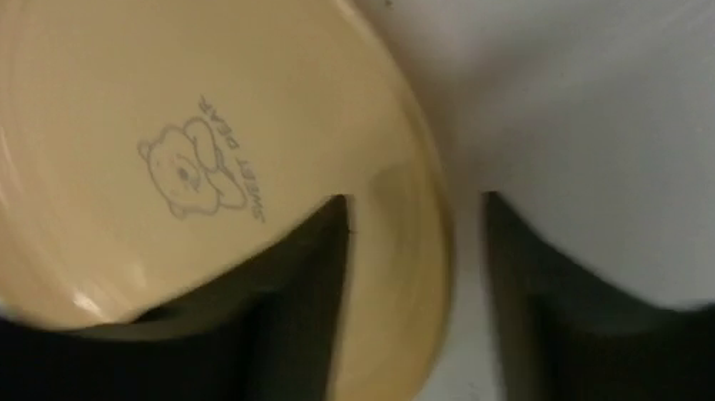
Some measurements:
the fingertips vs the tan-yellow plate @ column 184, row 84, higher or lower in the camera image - Lower.
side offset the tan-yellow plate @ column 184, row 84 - 2.7 in left.
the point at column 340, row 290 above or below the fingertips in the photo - Below.
